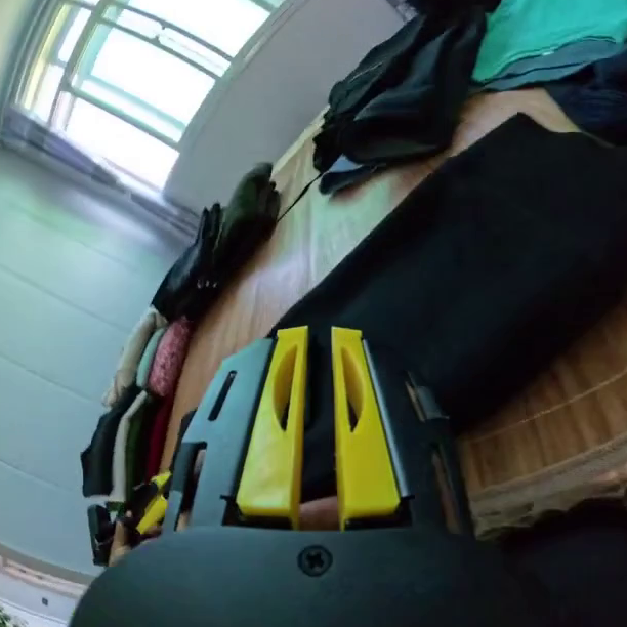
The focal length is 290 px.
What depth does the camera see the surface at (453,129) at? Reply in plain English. 40.2 centimetres from the camera.
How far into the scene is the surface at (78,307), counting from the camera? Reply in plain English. It's about 180.7 centimetres away.
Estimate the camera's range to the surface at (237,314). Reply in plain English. It's about 80.9 centimetres away.
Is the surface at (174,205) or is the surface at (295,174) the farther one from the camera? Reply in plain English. The surface at (174,205).
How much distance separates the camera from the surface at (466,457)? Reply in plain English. That's 17.7 centimetres.
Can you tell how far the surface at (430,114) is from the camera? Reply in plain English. It's about 40.5 centimetres away.
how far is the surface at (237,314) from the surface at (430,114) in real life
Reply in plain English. It comes to 67.3 centimetres.
